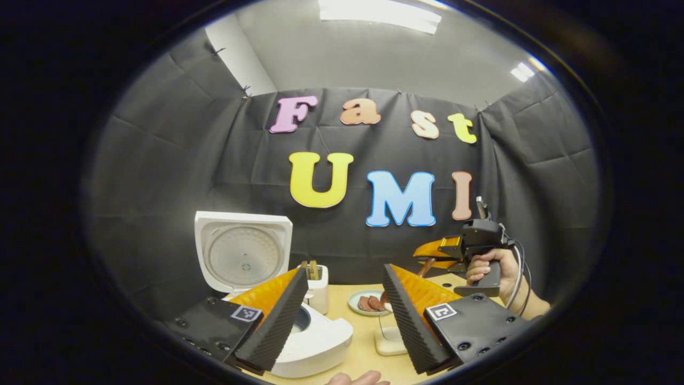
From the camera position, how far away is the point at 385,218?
0.848 meters

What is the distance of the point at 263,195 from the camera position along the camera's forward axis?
88.0 centimetres

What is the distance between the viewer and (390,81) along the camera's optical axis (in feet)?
6.024

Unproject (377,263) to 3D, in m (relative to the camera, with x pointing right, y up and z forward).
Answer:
(0.186, -0.403, 0.830)

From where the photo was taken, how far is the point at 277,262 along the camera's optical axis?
0.436 meters

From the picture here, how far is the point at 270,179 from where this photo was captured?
2.948ft

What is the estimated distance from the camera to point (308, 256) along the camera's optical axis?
33.12 inches

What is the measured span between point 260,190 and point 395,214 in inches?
29.48

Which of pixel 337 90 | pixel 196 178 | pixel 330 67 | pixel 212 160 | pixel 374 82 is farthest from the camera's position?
pixel 374 82

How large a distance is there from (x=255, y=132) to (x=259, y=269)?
97.4 cm

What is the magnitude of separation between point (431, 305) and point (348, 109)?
3.837 ft

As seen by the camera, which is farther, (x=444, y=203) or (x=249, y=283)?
(x=444, y=203)

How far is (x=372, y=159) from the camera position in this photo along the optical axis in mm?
912

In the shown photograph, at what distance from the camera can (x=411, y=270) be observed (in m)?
0.815

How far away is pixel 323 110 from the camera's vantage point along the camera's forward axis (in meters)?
0.998

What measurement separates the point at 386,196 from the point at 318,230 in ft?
1.328

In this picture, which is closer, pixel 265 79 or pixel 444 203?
pixel 444 203

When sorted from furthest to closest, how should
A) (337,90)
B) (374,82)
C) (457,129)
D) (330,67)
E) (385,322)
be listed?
(374,82), (330,67), (337,90), (457,129), (385,322)

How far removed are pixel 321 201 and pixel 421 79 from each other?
2.388m

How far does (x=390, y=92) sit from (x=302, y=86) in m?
1.774

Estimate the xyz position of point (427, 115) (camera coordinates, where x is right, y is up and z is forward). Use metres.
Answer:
(0.591, 0.630, 0.946)

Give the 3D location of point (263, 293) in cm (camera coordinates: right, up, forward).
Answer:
(-5.6, -7.8, 9.3)

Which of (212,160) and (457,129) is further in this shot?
(457,129)
